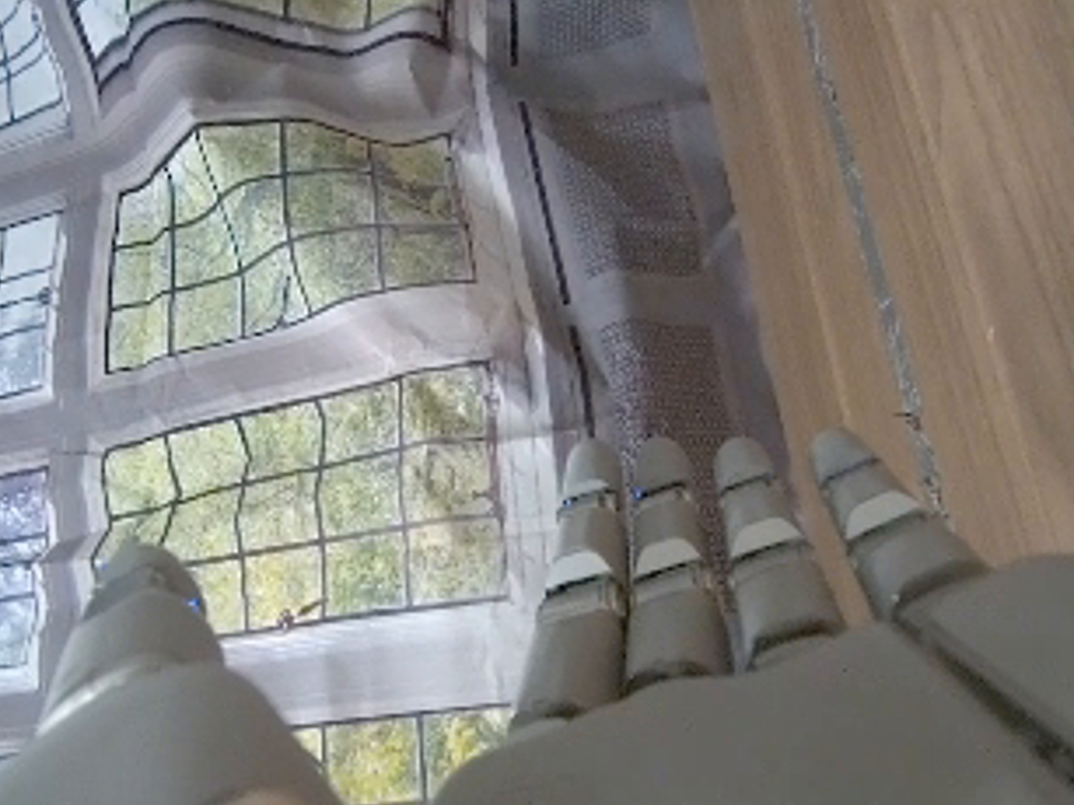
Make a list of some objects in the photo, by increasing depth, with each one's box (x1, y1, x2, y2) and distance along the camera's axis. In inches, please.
grey perforated panel: [595, 322, 735, 553], 22.5 in
grey perforated panel: [542, 105, 703, 276], 24.7 in

